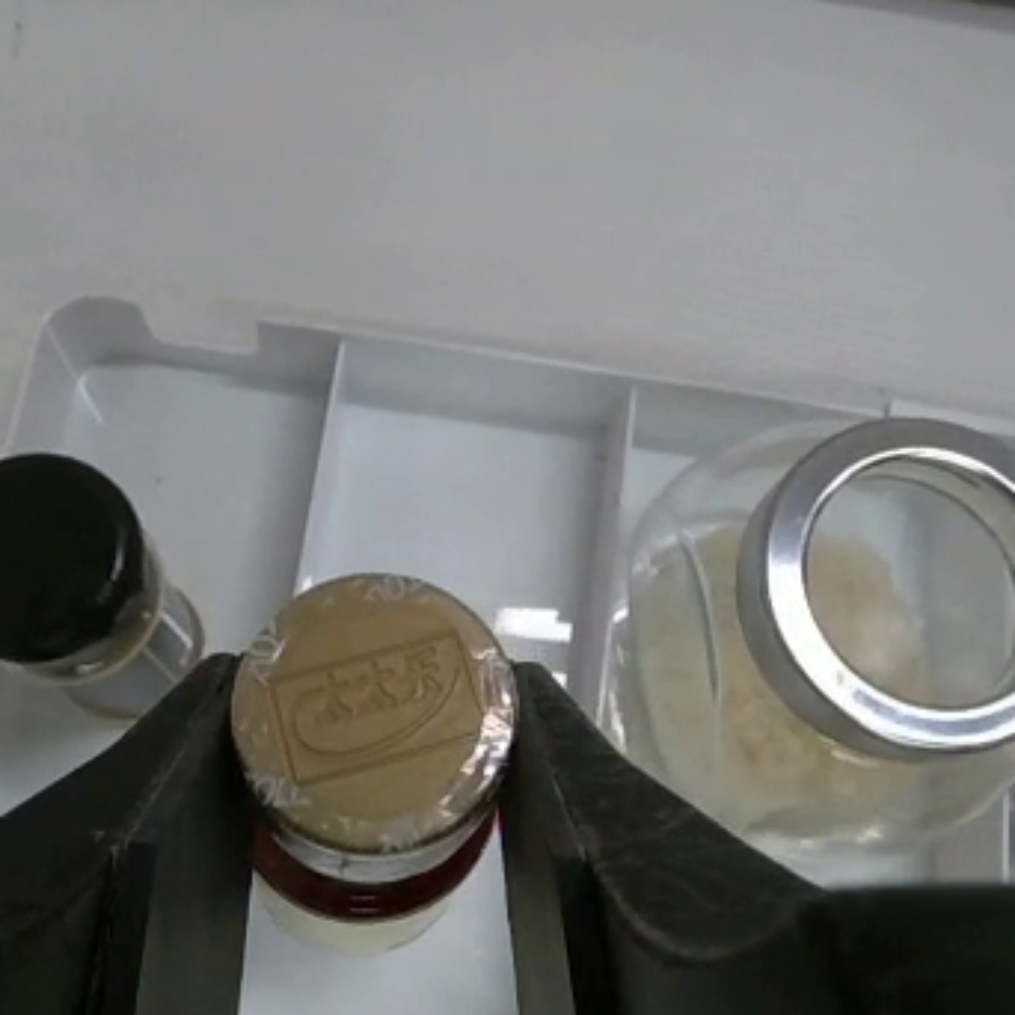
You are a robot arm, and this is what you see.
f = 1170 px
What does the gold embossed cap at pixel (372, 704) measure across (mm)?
28 millimeters.
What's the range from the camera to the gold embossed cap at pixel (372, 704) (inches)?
4.4 inches.
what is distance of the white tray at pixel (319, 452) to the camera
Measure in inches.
12.5 inches.
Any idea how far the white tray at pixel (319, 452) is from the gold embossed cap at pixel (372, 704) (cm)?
21.1 centimeters.
